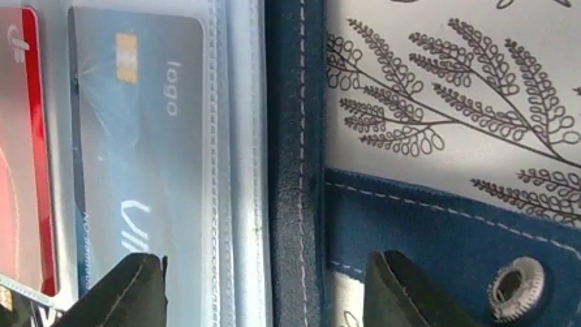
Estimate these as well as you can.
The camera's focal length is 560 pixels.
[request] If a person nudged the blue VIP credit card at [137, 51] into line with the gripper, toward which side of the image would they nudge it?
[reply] right
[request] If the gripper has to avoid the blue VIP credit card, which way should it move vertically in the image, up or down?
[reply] down
